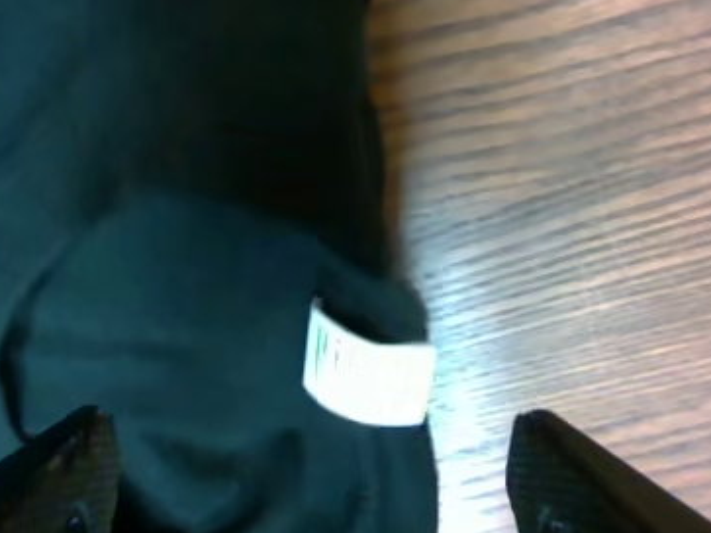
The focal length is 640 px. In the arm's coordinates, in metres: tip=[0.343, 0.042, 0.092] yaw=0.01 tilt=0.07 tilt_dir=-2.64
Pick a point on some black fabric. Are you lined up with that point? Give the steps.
Black fabric: pixel (36, 165)
Where the gripper would land: (332, 209)
Offset right in the picture ≈ -0.081 m
Offset up in the picture ≈ 0.007 m
Picture right, in the arm's axes = (cos(yaw), sin(yaw)) = (cos(0.01), sin(0.01)) = (1.000, 0.010)
Picture up, in the arm's axes = (-sin(yaw), cos(yaw)) = (-0.010, 1.000)
Move = offset right · picture right + offset up · picture up = -0.081 · (1.000, 0.010) + 0.007 · (-0.010, 1.000) = (-0.081, 0.006) m
Target = tip + move = (0.343, 0.042) + (-0.081, 0.006) = (0.262, 0.048) m
Length of the move = √((-0.081)² + 0.006²) = 0.081 m
Lined up (within 0.02 m)? 0.081 ≥ 0.02, so no
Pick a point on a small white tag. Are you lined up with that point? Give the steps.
Small white tag: pixel (367, 379)
Where the gripper would land: (332, 209)
Offset right in the picture ≈ 0.010 m
Offset up in the picture ≈ -0.026 m
Picture right, in the arm's axes = (cos(yaw), sin(yaw)) = (cos(0.01), sin(0.01)) = (1.000, 0.010)
Picture up, in the arm's axes = (-sin(yaw), cos(yaw)) = (-0.010, 1.000)
Move = offset right · picture right + offset up · picture up = 0.010 · (1.000, 0.010) + (-0.026) · (-0.010, 1.000) = (0.010, -0.026) m
Target = tip + move = (0.343, 0.042) + (0.010, -0.026) = (0.353, 0.016) m
Length of the move = √(0.010² + (-0.026)²) = 0.028 m
Lined up (within 0.02 m)? 0.028 ≥ 0.02, so no
